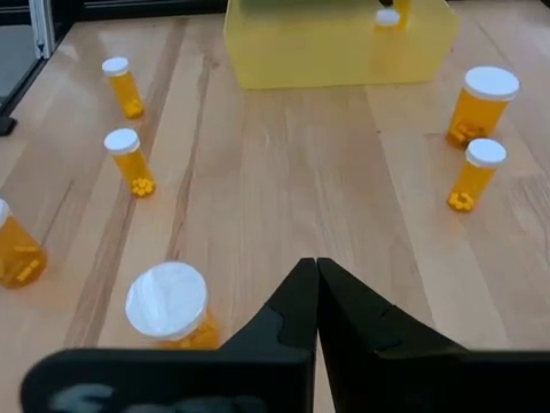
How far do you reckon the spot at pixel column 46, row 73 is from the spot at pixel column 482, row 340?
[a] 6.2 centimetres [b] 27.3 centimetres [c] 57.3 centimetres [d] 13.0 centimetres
c
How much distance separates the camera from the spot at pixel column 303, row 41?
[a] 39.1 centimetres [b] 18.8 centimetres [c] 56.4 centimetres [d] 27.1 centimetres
a
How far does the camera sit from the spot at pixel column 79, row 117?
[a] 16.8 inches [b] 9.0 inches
a
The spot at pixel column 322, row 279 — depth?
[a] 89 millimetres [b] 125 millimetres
a
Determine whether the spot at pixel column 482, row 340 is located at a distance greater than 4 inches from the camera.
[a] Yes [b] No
a
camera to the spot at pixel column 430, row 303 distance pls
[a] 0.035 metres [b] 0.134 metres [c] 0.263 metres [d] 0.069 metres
c
